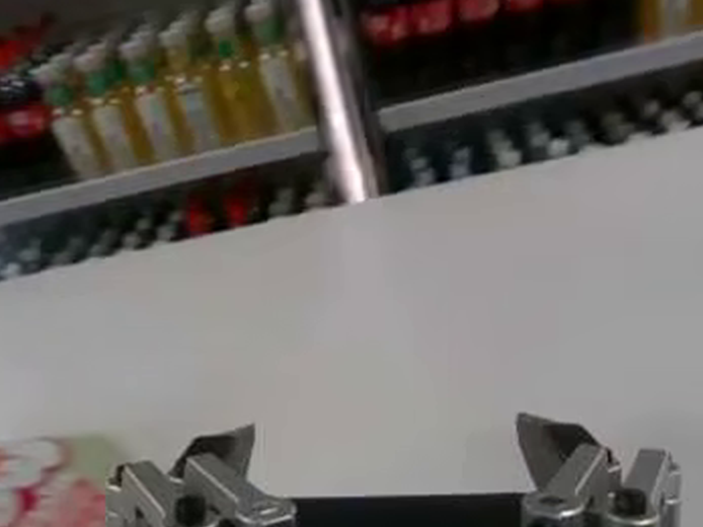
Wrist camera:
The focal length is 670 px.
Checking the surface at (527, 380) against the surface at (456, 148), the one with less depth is the surface at (527, 380).
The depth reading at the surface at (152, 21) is 129 centimeters.
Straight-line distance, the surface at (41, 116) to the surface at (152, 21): 30 centimeters.
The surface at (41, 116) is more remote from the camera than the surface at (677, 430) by 84 centimeters.
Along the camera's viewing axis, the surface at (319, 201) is 121 centimeters out.
